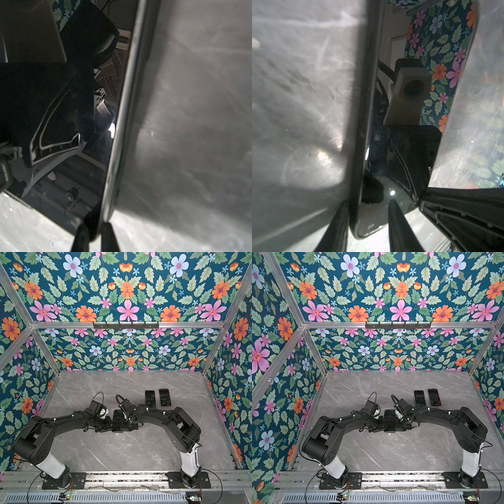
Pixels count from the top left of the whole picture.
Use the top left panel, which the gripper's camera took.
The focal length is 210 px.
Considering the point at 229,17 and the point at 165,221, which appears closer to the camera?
the point at 229,17

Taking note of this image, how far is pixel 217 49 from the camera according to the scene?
68 millimetres

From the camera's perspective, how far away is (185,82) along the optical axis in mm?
75

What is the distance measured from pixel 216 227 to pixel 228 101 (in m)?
0.050

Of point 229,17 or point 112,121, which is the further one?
point 112,121

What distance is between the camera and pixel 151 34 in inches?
2.81

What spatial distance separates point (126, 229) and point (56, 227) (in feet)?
0.158

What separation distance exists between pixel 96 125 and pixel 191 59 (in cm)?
4.3

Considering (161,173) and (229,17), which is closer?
(229,17)

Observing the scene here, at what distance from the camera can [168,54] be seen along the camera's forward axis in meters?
0.072

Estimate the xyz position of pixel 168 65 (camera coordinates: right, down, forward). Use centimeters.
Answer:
(1.4, -1.9, 7.4)

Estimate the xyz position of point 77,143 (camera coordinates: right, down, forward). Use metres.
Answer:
(-0.023, 0.008, 0.096)

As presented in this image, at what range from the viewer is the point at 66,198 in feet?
0.358

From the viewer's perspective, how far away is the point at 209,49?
2.71 inches

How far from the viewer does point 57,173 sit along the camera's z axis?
106 millimetres

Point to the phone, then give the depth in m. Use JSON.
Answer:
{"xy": [38, 95], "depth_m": 0.087}

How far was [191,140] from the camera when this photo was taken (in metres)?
0.082
